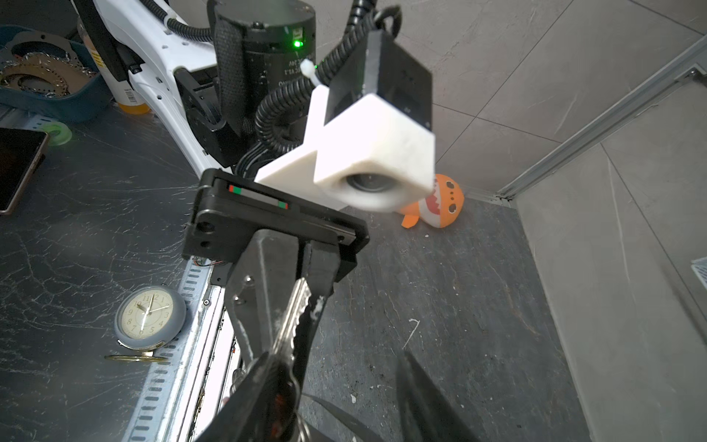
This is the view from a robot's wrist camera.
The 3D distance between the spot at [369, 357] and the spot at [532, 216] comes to 64.4 centimetres.
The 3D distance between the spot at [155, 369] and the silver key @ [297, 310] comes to 41.3 centimetres.
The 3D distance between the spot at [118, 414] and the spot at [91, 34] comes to 46.5 centimetres.
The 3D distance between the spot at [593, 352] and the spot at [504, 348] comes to 20.0 centimetres.
